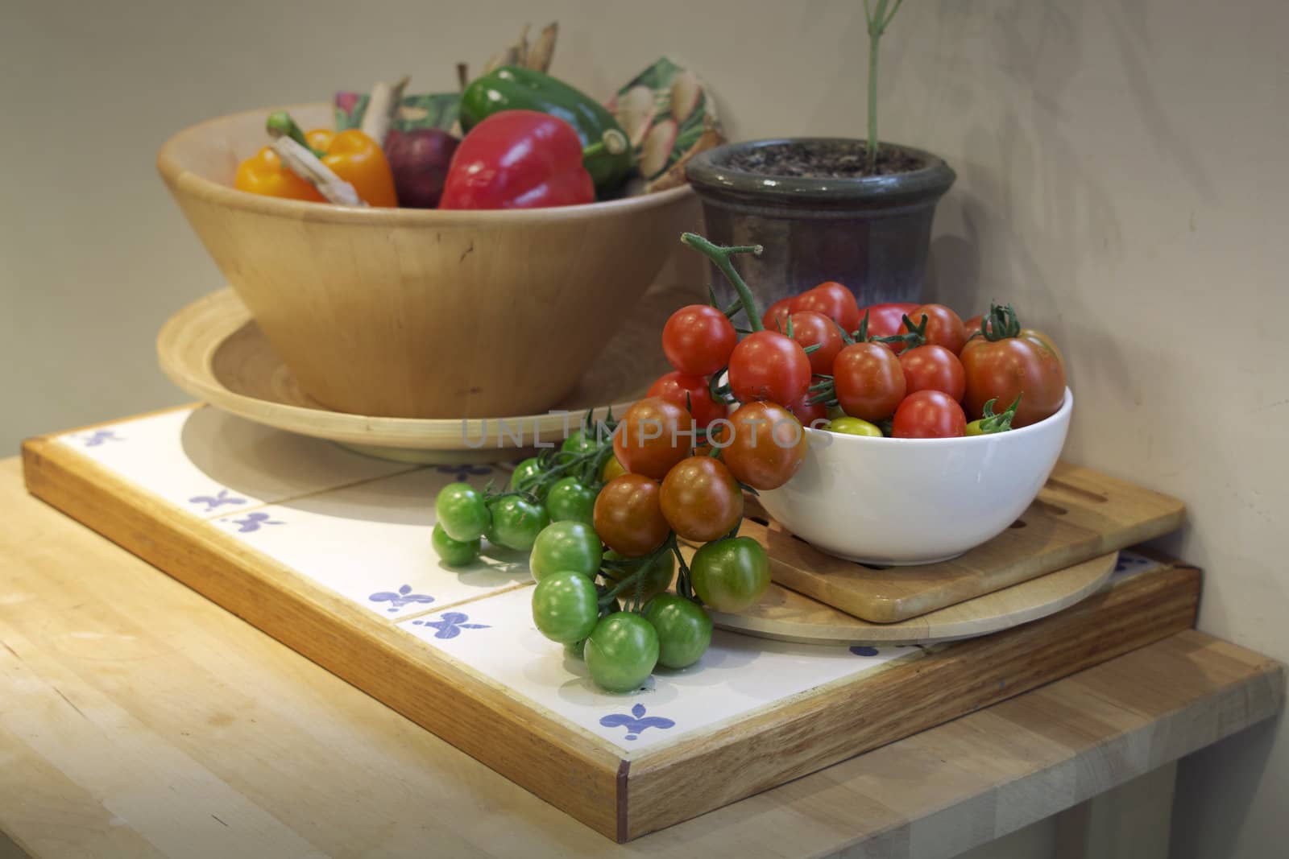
Prompt: Please tell me the depth of the white ceramic bowl located at x=915, y=491 as seen from the camera. Report lengths in metres. Roughly is fine. Number only.
Response: 0.97

Prompt: Please tell me the depth of the green bell pepper located at x=560, y=105 as seen from the camera. Report lengths in metres. Roughly is fine. Number only.
Response: 1.28

Prompt: Please tell me the depth of the ceramic plant pot located at x=822, y=220 as seen from the camera. Report lengths in metres. Roughly is fine. Number only.
Response: 1.09

Prompt: Please tell me the depth of the wooden bowl located at x=420, y=282 as seen from the camera. Report lengths in metres. Roughly is fine. Number only.
Response: 1.12

